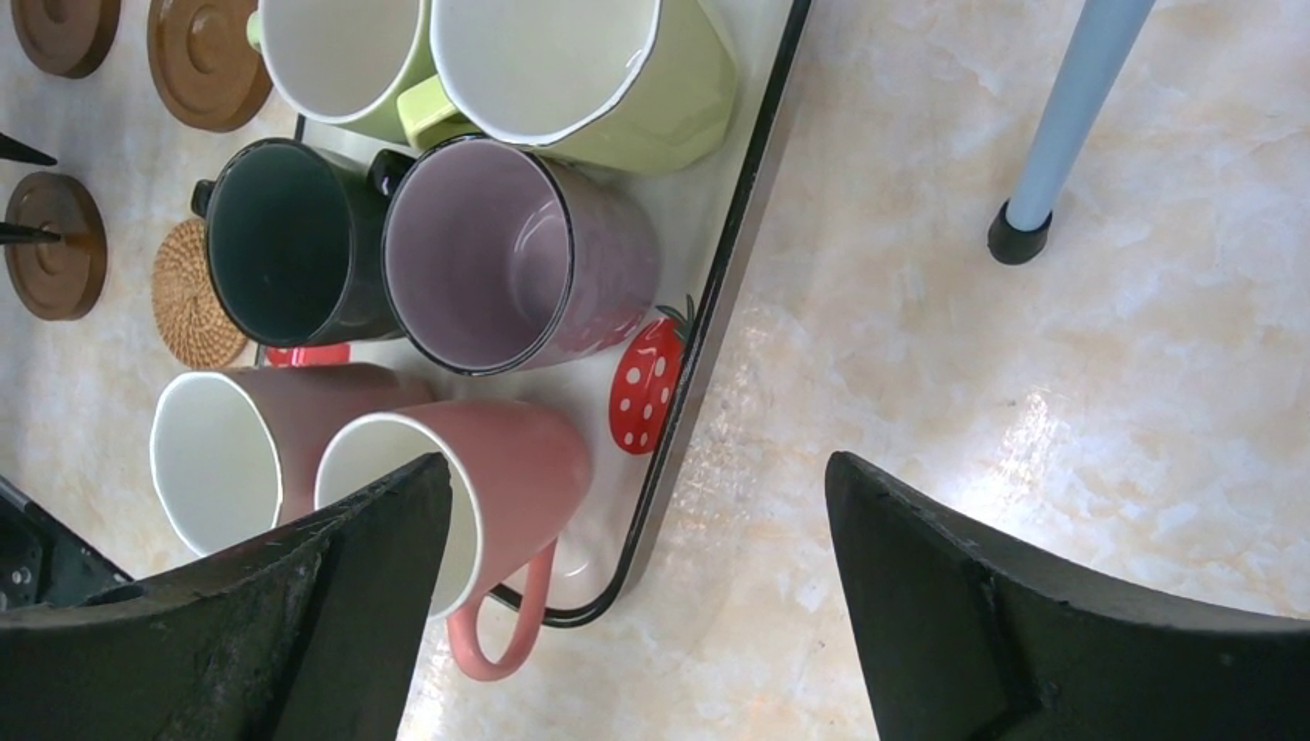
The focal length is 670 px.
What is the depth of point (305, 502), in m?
0.266
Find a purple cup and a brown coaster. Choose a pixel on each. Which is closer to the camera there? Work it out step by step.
Purple cup: at (521, 250), depth ≈ 32.7 cm
Brown coaster: at (56, 270), depth ≈ 49.3 cm
Comparison: 32.7 < 49.3
Closer to the camera: purple cup
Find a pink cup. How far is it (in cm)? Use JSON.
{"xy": [512, 446], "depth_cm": 27.4}
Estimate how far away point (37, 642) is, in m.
0.048
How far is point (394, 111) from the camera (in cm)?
24.6
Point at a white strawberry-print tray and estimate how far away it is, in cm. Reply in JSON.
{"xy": [629, 392], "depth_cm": 32.2}
